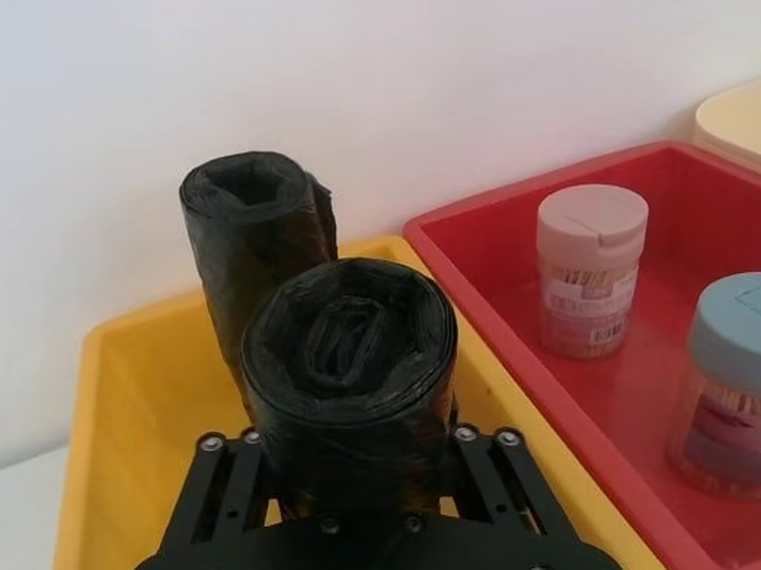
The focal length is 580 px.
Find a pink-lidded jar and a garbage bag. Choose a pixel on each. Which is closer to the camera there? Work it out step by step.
Pink-lidded jar: at (591, 224), depth: about 27.0 cm
Garbage bag: at (261, 227), depth: about 17.0 cm
Comparison: 17.0 < 27.0
Closer to the camera: garbage bag
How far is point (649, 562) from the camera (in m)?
0.156
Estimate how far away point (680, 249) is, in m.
0.354
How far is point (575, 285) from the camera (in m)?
0.286
